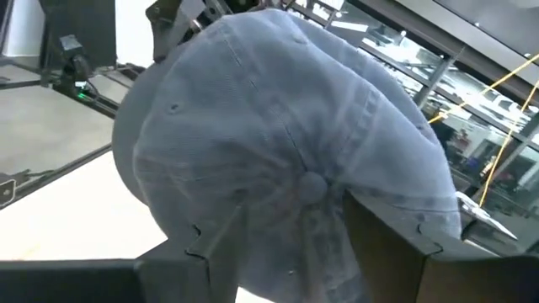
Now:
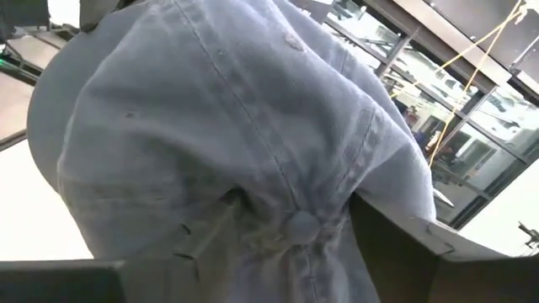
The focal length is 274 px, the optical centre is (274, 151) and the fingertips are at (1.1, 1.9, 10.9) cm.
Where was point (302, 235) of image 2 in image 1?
[312, 194]
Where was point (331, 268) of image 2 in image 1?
[340, 231]
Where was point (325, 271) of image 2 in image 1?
[336, 231]
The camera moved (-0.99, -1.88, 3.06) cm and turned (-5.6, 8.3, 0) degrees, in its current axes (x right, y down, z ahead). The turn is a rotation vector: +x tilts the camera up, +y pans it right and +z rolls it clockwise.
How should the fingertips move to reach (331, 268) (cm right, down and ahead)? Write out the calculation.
Same point in image 1: (340, 231)
Lens distortion: small
Without the rotation = (340, 231) rotated by (5.6, -8.3, 0) degrees = (298, 201)
Disparity in y = 201 − 268 = -67 px
Pixels from centre = 201 − 151 = 50 px
Depth = (focal length × move down − pixels from centre × move ahead) / disparity = (274 × (-1.88) − 50 × 3.06) / (-67) = (-515.12 − 153) / (-67) = -668.12 / (-67) = 10.0 cm
Right of the camera = (x − centre x) × depth / focal length = (331 − 274) × 10.0 / 274 = 2.1 cm
Down from the camera = (y − centre y) × depth / focal length = (268 − 151) × 10.0 / 274 = 4.3 cm
From the fingertips = (right, down, depth) − fingertips = (2.1, 4.3, 10.0) − (1.1, 1.9, 10.9) = (1.0, 2.4, -0.9) cm
Between the fingers? no
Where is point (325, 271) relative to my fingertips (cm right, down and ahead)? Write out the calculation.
Same point in image 1: (336, 231)
Lens distortion: small
Without the rotation = (336, 231) rotated by (5.6, -8.3, 0) degrees = (294, 201)
Disparity in y = 201 − 271 = -70 px
Pixels from centre = 201 − 151 = 50 px
Depth = (focal length × move down − pixels from centre × move ahead) / disparity = (274 × (-1.88) − 50 × 3.06) / (-70) = (-515.12 − 153) / (-70) = -668.12 / (-70) = 9.5 cm
Right of the camera = (x − centre x) × depth / focal length = (325 − 274) × 9.5 / 274 = 1.8 cm
Down from the camera = (y − centre y) × depth / focal length = (271 − 151) × 9.5 / 274 = 4.2 cm
From the fingertips = (right, down, depth) − fingertips = (1.8, 4.2, 9.5) − (1.1, 1.9, 10.9) = (0.7, 2.3, -1.4) cm
Between the fingers? maybe
